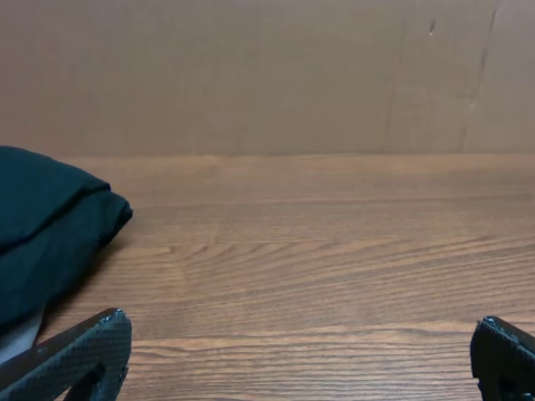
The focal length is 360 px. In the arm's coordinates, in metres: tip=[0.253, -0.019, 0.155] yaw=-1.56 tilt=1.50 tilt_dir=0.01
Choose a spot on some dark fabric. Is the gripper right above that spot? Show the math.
Dark fabric: at (33, 213)
Where the gripper would land: below the picture
Error right in the picture ~ -0.215 m
Error up in the picture ~ 0.180 m
Picture right, in the arm's axes = (cos(yaw), sin(yaw)) = (cos(-1.56), sin(-1.56)) = (0.011, -1.000)
Picture up, in the arm's axes = (-sin(yaw), cos(yaw)) = (1.000, 0.011)
Move = error right * picture right + error up * picture up = -0.215 * (0.011, -1.000) + 0.180 * (1.000, 0.011) = (0.178, 0.217) m
Goal = tip + move = (0.253, -0.019) + (0.178, 0.217) = (0.431, 0.198) m
Length of the move = sqrt(0.178**2 + 0.217**2) = 0.281 m
Lined up (within 0.02 m)? 0.281 >= 0.02, so no
